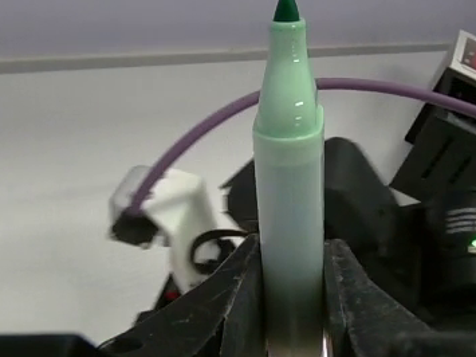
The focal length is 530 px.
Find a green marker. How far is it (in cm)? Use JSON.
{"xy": [288, 122], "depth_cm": 9.7}
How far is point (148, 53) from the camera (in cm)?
71.6
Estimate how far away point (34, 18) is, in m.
0.612
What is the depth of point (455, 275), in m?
0.246
